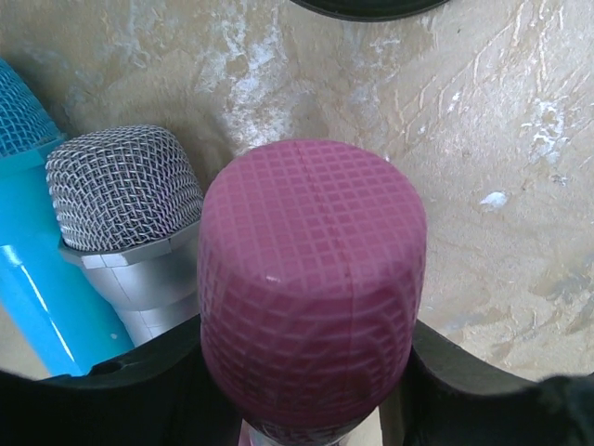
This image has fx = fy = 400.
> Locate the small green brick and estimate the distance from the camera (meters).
small green brick not visible
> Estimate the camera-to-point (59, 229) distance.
~0.142 metres
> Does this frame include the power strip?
no
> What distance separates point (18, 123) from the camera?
~0.130 metres
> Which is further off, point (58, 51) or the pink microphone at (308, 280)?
point (58, 51)
